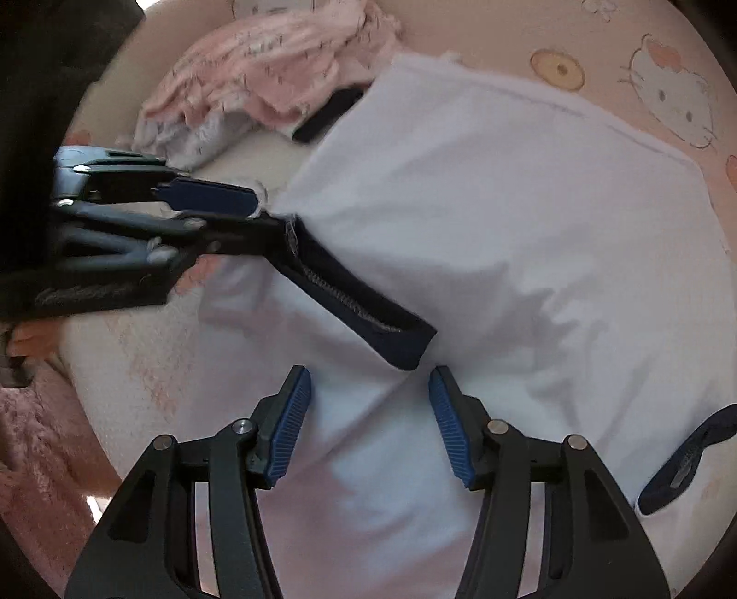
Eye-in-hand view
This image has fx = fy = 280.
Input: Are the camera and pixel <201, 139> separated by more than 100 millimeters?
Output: Yes
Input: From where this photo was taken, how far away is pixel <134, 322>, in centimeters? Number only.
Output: 18.5
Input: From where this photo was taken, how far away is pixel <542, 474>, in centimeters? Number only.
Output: 6.3
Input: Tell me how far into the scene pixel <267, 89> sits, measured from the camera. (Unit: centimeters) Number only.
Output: 23.9
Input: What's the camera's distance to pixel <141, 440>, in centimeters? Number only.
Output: 14.1
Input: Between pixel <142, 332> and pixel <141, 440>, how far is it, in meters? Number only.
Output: 0.088
